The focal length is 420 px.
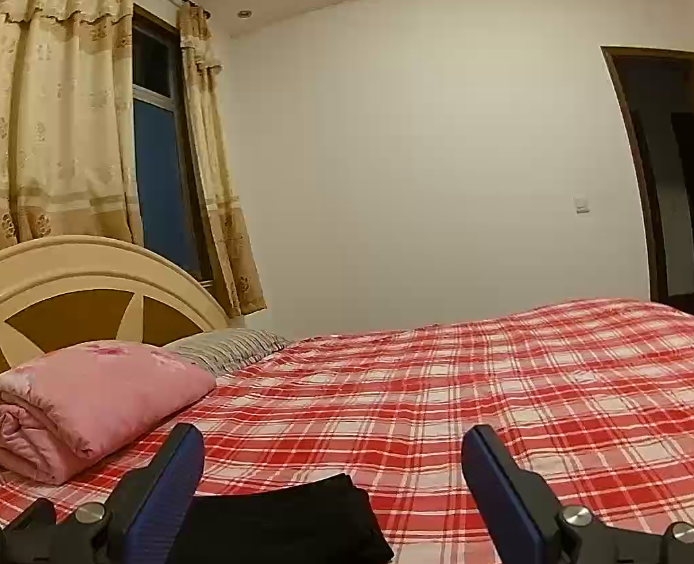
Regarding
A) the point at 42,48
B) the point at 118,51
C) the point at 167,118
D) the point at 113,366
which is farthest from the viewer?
the point at 167,118

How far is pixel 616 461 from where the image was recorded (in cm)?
44.0

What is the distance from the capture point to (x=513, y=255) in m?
2.33

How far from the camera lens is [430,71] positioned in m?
2.40

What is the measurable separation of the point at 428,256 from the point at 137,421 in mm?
1981

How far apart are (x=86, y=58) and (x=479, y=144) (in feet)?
7.07

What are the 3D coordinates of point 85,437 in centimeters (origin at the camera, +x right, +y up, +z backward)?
(-46.4, -26.8, -58.9)

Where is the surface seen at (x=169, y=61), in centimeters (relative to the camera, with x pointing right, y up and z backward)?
(-100.1, 130.0, -199.5)

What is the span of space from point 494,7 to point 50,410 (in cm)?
311.2

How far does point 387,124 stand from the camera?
2.47 meters

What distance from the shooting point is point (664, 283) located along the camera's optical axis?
326.8cm

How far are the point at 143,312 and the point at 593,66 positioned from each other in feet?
9.69

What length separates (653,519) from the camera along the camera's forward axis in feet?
0.98

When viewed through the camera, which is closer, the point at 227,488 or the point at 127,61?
the point at 227,488

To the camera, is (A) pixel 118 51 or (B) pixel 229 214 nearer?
(A) pixel 118 51

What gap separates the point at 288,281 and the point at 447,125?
1.41 m

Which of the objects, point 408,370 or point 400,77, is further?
point 400,77

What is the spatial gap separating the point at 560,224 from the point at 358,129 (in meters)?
1.38

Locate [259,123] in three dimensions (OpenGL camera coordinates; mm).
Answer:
(-588, 1101, -2672)

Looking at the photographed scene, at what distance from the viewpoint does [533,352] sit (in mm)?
1029

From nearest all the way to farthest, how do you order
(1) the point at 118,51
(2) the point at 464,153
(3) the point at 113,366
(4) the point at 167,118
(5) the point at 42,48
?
(3) the point at 113,366 → (5) the point at 42,48 → (1) the point at 118,51 → (4) the point at 167,118 → (2) the point at 464,153

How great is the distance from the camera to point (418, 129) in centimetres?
242.9

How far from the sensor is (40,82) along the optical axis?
1.06 m
